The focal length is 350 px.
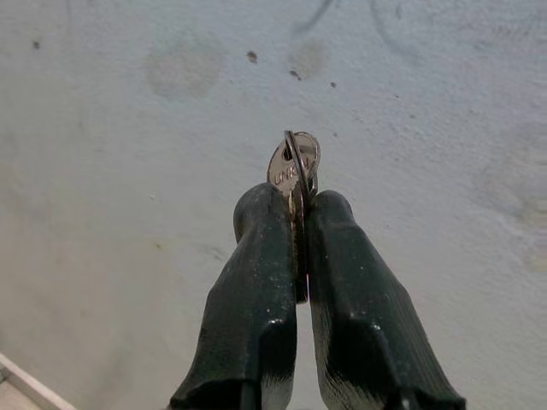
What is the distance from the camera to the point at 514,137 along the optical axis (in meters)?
0.184

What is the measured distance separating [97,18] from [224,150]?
0.147 meters

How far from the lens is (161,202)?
12.63 inches

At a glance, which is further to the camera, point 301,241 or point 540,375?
point 540,375

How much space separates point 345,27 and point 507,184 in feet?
0.423

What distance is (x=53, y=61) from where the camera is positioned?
0.311 m

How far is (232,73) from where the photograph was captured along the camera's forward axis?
24.3 cm

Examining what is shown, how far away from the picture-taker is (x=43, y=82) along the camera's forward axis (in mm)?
328

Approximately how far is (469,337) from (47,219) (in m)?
0.461

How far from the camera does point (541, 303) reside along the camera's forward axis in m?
0.210

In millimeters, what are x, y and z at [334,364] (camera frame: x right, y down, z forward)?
(12, 30, 64)

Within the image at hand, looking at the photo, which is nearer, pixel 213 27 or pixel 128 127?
pixel 213 27

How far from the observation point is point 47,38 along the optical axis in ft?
0.998

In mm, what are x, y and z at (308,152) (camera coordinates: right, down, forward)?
(11, -15, 102)

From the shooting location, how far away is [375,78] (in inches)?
8.00

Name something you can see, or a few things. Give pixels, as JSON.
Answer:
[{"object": "silver key", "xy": [295, 165]}]

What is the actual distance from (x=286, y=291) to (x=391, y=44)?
0.180 meters
